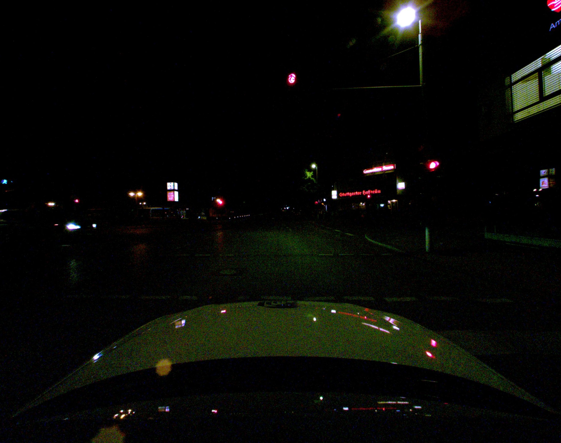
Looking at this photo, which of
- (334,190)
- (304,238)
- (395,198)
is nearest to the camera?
(304,238)

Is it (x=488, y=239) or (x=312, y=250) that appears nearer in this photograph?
(x=312, y=250)

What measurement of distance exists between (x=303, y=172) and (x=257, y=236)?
25649 millimetres

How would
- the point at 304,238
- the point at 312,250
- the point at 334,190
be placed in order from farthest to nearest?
1. the point at 334,190
2. the point at 304,238
3. the point at 312,250

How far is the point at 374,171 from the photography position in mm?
35164

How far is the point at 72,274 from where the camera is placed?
6127 mm

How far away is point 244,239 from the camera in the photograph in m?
12.9

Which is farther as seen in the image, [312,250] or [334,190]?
[334,190]

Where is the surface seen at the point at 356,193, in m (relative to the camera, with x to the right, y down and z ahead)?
(11.76, -4.20, 38.01)

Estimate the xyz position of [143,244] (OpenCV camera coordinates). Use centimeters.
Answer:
(-669, 111, 1190)

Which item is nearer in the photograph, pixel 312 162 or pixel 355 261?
pixel 355 261

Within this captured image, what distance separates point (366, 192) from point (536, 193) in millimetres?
22772

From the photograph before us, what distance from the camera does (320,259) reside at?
24.6 ft

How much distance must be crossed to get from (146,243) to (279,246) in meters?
7.11

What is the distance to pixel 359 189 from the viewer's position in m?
37.6

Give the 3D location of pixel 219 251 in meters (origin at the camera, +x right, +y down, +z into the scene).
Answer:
(-2.26, 1.10, 9.18)

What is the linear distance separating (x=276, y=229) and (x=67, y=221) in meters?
13.1

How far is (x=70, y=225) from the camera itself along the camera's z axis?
1350 cm

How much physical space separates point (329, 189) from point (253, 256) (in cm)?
4373

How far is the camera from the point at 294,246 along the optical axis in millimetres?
10402

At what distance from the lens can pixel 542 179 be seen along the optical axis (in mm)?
13634

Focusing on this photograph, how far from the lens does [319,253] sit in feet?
28.0

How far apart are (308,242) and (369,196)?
21.9 metres
